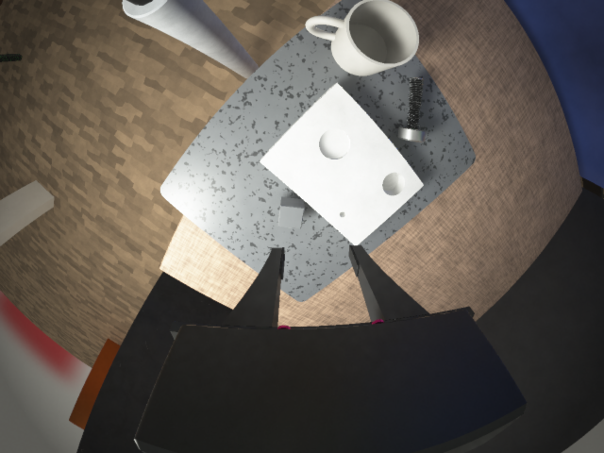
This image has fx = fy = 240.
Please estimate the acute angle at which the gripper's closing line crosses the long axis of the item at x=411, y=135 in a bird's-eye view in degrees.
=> 87
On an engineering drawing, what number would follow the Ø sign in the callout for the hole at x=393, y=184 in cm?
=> 3.4
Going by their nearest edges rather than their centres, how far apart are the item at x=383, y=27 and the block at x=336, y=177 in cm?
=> 2.5
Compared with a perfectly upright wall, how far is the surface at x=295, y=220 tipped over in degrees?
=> 90
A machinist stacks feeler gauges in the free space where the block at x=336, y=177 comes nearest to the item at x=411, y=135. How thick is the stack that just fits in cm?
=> 1.4
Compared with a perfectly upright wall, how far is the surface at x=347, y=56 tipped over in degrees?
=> 0
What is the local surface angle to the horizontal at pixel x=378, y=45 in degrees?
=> 0
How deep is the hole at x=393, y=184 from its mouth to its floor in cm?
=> 2.1
